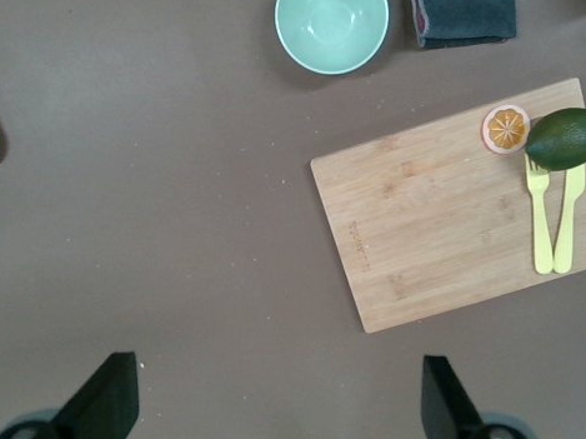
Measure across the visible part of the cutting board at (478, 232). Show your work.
Physical span ~ 24.1 cm
Edge pixels: (442, 117), (498, 296)
Apparent span = sqrt((498 - 442)**2 + (296 - 117)**2) = 188 px
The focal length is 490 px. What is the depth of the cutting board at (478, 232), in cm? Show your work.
Distance from the camera = focal length * physical span / apparent span = 490 * 24.1 / 188 = 62.8 cm
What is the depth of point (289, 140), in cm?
59.2
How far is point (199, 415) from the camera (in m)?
0.674
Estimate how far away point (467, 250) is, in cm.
60.4
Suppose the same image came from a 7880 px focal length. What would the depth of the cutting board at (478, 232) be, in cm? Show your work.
Distance from the camera = focal length * physical span / apparent span = 7880 * 24.1 / 188 = 1010.1 cm
